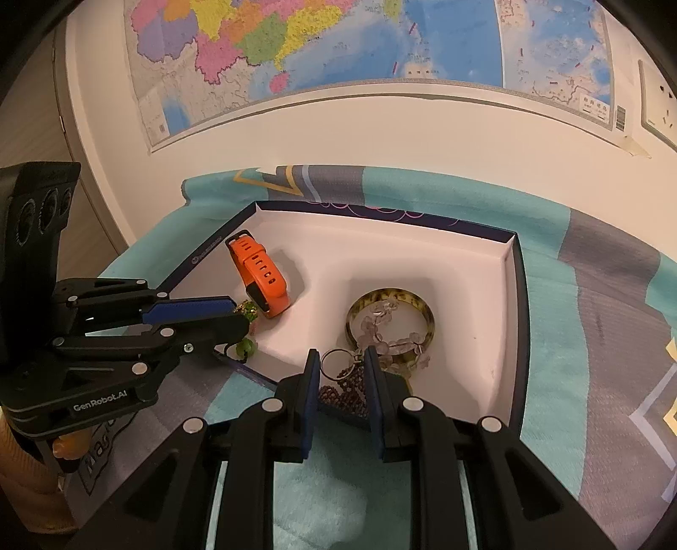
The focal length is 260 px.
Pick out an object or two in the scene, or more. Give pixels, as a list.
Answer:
- soft teal-grey cloth [593,296]
- mottled bangle [389,326]
- map [339,42]
- metal key ring [337,364]

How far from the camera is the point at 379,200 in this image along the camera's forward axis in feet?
1.00

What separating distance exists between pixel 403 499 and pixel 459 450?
0.231ft

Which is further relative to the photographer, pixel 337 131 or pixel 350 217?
pixel 337 131

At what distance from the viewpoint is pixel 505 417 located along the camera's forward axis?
11.0 cm

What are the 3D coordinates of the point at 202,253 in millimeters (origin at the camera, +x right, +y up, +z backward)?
(-149, 43, -251)

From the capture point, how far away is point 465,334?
16.7cm

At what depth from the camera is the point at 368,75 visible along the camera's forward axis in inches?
8.53

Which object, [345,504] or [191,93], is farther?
[191,93]

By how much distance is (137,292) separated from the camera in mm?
125

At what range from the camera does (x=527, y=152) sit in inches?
7.58

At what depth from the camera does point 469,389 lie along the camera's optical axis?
0.14 metres

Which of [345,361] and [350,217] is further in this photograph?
[350,217]

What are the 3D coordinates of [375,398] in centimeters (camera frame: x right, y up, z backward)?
(1.2, -3.7, -8.5)

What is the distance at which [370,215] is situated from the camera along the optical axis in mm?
252

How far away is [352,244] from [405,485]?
210 millimetres

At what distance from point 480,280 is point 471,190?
11.5 cm

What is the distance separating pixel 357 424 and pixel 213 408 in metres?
0.10
